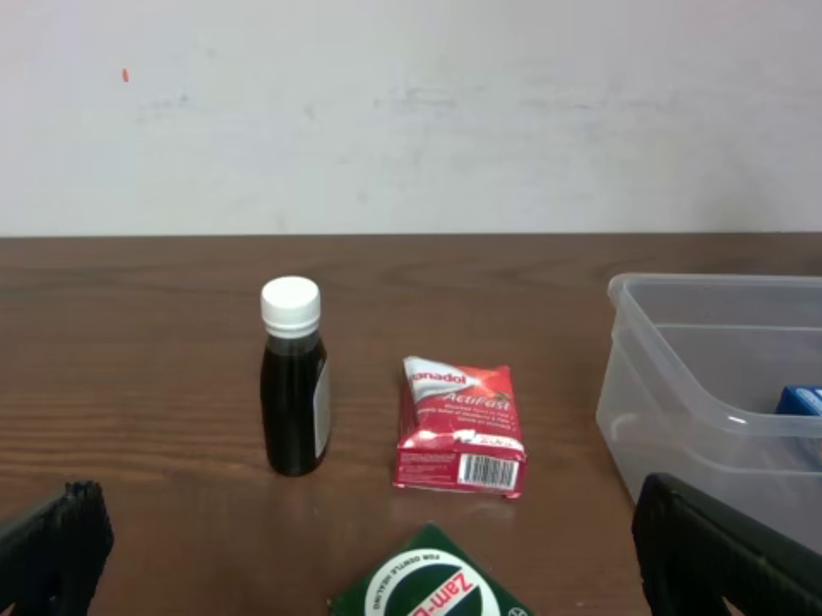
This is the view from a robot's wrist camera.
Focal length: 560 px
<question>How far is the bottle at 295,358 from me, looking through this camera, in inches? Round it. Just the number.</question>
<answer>11</answer>
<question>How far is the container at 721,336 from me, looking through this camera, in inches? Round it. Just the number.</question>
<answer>12</answer>
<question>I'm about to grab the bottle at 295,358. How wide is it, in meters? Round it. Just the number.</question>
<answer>0.04</answer>
